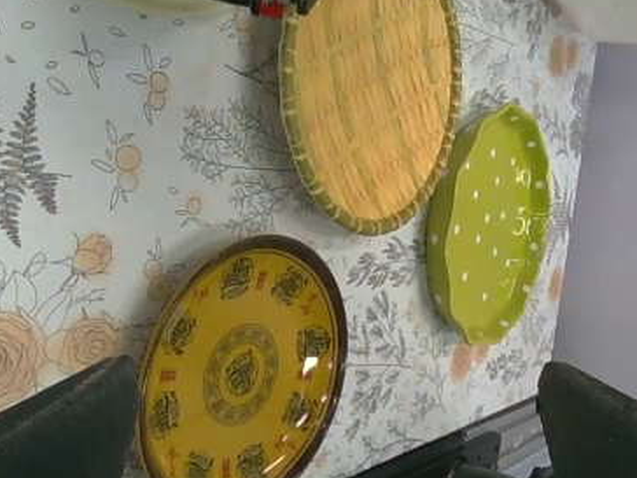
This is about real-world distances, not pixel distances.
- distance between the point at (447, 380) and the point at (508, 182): 17.6 centimeters.
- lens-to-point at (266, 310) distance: 37.3 centimeters.
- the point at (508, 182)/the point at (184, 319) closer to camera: The point at (184, 319).
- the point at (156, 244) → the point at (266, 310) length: 8.2 centimeters.
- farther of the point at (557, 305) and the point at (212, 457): The point at (557, 305).
